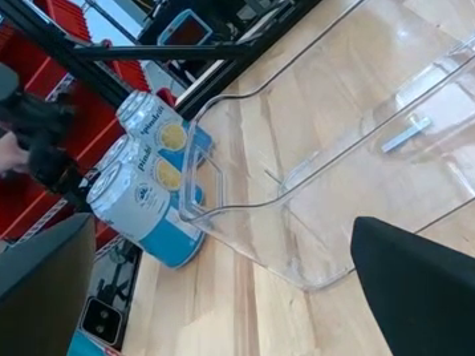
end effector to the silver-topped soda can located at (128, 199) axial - 286 millimetres.
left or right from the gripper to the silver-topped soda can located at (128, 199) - Left.
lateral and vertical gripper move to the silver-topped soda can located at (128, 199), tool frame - 67 millimetres left; 136 millimetres down.
